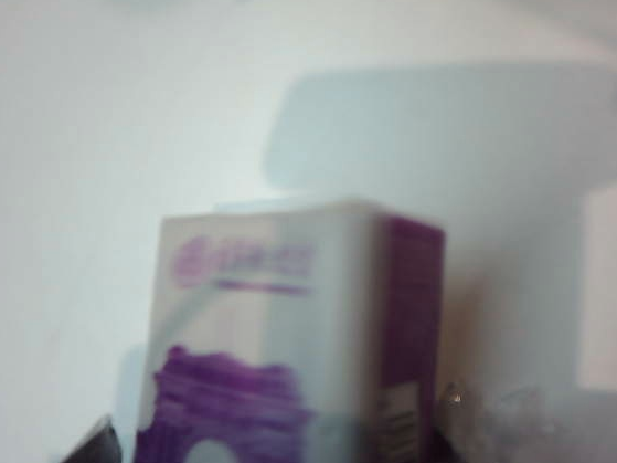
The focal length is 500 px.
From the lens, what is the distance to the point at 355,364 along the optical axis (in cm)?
7.1

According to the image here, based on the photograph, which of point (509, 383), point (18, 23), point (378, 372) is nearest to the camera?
point (378, 372)

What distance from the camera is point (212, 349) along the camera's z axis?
8.1 centimetres

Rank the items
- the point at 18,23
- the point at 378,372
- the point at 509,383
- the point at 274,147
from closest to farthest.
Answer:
the point at 378,372 → the point at 509,383 → the point at 274,147 → the point at 18,23

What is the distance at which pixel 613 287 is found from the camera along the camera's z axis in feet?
0.332

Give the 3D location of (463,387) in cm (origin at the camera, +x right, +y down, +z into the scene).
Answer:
(3.3, 3.3, 10.7)

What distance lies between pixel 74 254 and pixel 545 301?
0.120 meters

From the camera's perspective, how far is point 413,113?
0.385 feet

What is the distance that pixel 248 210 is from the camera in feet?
0.414

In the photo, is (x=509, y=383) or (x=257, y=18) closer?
(x=509, y=383)

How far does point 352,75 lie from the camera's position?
4.84 inches

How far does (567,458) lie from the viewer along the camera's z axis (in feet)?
0.327

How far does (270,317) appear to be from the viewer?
0.251 feet

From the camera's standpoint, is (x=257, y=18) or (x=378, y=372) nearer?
(x=378, y=372)

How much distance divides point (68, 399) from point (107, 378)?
1.3 centimetres

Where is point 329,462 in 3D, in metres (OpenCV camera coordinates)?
(0.003, 0.032, 0.069)

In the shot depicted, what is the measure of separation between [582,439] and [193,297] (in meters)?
0.082

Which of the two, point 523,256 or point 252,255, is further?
point 523,256

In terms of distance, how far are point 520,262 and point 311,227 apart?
0.056m

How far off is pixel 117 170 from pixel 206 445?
0.283 ft

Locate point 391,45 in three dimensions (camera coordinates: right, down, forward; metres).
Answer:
(0.020, -0.044, 0.121)

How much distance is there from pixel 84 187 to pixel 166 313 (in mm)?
70

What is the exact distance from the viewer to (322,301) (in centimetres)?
7.3
